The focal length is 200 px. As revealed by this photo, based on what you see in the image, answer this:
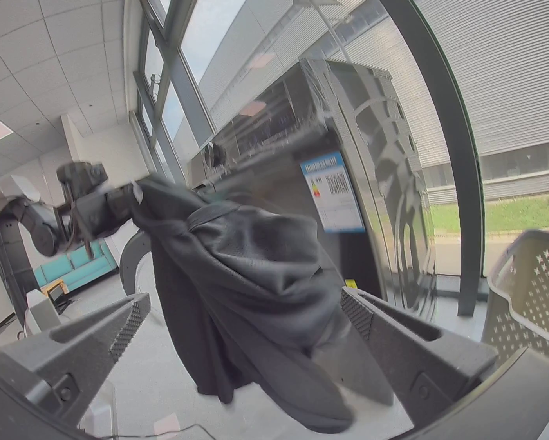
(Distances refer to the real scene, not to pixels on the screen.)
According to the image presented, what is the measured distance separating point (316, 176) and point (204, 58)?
1537 millimetres

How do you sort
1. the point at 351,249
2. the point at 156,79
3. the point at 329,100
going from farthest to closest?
the point at 156,79
the point at 351,249
the point at 329,100

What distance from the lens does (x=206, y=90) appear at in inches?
52.67

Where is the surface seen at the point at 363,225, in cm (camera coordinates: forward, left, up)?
(26.1, -11.6, -0.9)

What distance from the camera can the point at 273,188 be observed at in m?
0.353

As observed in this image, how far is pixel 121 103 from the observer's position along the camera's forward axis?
2932 mm

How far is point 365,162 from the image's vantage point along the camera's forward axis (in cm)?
25.6

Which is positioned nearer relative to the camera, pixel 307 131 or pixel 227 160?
pixel 307 131

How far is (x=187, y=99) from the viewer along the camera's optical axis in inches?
56.21

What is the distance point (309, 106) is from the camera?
8.59 inches

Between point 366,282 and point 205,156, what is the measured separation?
0.425 metres

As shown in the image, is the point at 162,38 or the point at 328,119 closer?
the point at 328,119

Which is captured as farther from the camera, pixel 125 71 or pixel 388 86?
pixel 125 71

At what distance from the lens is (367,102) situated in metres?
0.286

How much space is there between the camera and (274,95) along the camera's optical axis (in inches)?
9.93

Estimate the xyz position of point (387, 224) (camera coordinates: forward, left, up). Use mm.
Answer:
(289, -169, -11)

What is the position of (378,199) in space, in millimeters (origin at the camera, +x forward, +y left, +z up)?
(273, -146, 26)

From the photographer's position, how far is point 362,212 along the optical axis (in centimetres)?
25.5

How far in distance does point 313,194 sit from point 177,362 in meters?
1.115

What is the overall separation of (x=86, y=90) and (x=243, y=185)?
12.610 ft

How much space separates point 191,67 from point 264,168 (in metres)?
1.690

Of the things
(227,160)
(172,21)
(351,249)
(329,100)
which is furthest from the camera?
(172,21)

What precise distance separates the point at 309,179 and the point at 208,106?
1508 mm
